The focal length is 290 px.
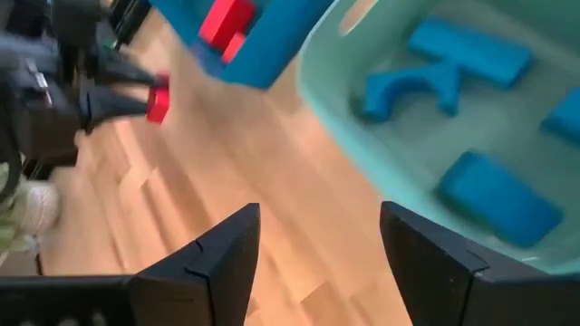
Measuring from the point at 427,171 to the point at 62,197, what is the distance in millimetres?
620

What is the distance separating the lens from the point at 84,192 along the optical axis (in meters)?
0.496

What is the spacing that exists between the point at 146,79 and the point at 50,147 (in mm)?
109

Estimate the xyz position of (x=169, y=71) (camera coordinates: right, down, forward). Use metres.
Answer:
(-0.176, -0.131, 0.411)

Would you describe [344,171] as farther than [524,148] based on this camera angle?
Yes

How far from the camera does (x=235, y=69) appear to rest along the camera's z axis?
262mm

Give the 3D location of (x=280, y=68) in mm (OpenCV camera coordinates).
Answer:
(-15, -99, 301)

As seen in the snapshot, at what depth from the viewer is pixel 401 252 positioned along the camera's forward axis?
87 millimetres

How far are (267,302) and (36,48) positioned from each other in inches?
11.65

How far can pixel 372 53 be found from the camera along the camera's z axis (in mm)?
235

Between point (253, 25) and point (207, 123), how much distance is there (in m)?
0.125

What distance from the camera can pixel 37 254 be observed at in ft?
1.839

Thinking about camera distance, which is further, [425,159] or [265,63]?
[265,63]

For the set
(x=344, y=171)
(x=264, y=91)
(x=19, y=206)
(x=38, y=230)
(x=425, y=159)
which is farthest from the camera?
(x=38, y=230)

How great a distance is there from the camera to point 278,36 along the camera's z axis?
26.5 centimetres

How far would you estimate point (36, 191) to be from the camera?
49.4 centimetres

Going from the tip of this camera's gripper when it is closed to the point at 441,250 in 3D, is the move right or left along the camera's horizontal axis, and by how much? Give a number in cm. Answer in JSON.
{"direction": "right", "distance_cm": 2.4}

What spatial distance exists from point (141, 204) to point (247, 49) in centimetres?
27.7

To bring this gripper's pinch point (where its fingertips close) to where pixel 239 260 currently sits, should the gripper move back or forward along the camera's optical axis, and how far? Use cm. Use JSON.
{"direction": "back", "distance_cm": 2.9}

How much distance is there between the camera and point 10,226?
454 mm

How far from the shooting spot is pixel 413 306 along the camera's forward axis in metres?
0.082

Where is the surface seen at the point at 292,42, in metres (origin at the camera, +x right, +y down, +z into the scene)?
(-0.003, -0.118, 0.283)

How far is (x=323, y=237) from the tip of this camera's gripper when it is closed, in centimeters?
16.1

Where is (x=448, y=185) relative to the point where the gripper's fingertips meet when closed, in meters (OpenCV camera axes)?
(0.091, -0.005, 0.086)

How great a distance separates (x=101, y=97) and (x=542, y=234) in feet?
1.245

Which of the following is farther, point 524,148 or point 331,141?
point 331,141

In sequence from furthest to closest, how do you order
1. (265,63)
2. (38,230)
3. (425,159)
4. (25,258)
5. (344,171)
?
(25,258) > (38,230) > (265,63) > (344,171) > (425,159)
